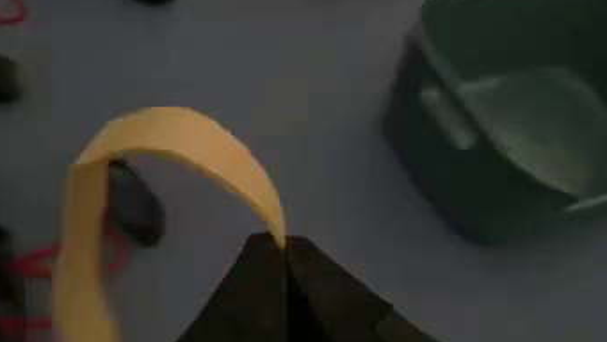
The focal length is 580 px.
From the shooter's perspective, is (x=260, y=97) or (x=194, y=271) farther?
(x=260, y=97)

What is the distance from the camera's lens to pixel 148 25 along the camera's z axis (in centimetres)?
39.2

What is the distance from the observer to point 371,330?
0.070m

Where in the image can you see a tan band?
(82,243)

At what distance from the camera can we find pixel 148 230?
291mm

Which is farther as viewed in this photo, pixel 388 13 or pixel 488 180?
pixel 388 13

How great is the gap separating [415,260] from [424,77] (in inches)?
4.07

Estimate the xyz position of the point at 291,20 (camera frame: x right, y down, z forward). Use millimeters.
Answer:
(-11, -112, 433)

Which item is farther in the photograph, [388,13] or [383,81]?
[388,13]

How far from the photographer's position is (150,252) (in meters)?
0.296

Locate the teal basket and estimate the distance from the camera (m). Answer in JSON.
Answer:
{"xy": [570, 104], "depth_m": 0.452}

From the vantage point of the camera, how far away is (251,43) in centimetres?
40.8

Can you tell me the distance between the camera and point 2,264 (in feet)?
0.791

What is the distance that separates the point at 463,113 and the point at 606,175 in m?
0.166

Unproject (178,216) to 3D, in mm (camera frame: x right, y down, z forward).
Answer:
(-69, 25, 313)

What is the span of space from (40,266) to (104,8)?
0.200 m

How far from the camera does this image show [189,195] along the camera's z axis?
12.68 inches

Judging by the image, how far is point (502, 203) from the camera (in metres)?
0.318

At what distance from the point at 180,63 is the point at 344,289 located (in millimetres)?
323
